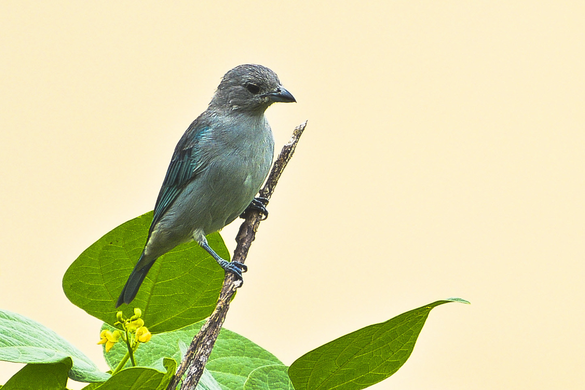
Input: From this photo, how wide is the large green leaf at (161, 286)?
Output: 7.8 cm
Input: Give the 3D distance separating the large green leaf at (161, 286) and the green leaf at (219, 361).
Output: 5.4 cm
